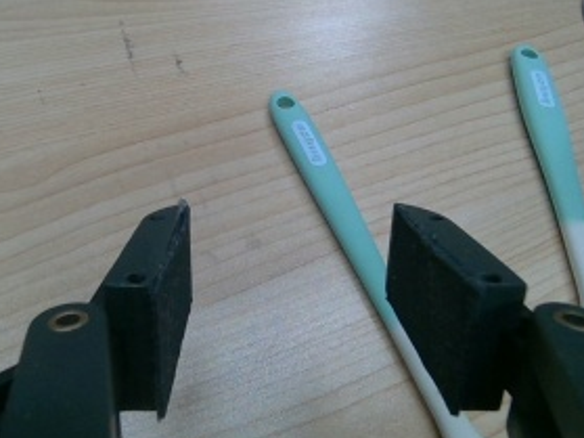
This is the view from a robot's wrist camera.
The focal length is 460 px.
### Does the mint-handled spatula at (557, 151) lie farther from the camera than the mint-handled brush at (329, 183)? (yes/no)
Yes.

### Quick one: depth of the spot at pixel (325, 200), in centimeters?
About 17.2 centimeters.

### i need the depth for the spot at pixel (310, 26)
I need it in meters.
About 0.237 meters.

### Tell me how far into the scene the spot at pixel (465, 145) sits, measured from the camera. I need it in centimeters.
About 20.6 centimeters.

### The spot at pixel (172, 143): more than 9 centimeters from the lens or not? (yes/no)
Yes.

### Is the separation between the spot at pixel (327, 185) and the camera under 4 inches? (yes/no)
No.

